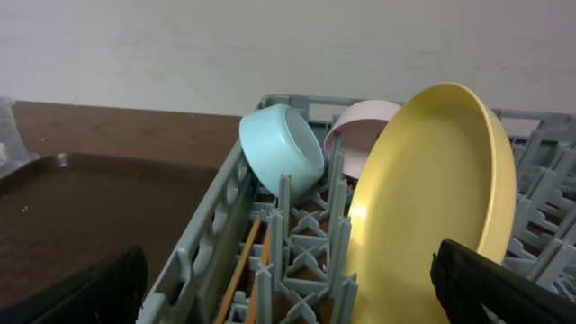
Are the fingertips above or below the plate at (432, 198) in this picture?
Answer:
below
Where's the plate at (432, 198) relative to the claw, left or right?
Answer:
right
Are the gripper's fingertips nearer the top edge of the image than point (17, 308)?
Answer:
yes
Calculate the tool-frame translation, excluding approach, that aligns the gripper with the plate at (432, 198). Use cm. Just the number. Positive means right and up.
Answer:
(10.5, -4.0)
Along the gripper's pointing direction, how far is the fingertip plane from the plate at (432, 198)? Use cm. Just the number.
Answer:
10.8
